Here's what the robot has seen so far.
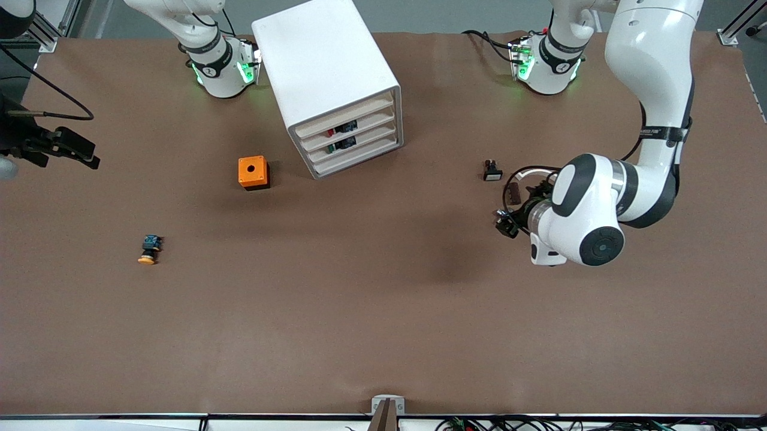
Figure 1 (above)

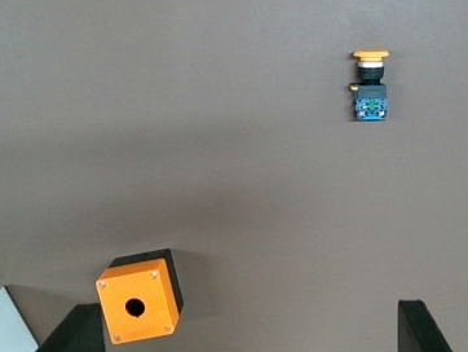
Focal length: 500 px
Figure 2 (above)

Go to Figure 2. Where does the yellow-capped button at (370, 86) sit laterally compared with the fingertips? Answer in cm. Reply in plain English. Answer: 11.0 cm right or so.
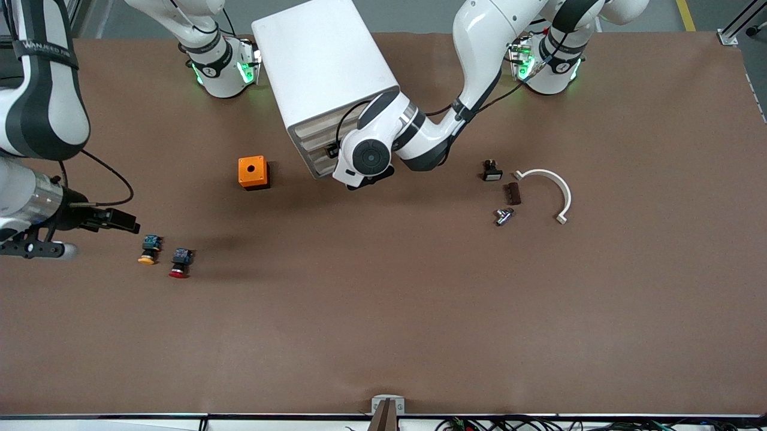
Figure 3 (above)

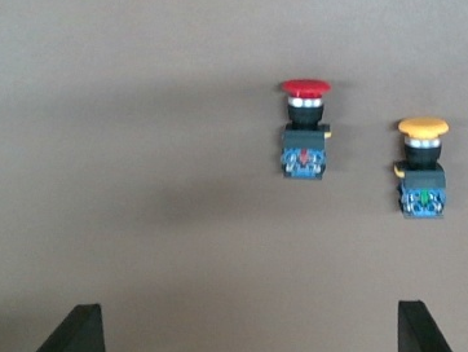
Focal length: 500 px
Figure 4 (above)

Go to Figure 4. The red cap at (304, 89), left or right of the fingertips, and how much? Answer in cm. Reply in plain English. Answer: 2.9 cm right, approximately.
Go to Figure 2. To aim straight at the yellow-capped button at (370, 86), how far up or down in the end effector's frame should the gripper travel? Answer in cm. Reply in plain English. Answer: Should be 6.1 cm up.
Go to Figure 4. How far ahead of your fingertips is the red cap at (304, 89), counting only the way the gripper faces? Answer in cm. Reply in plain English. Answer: Around 23.3 cm to go.
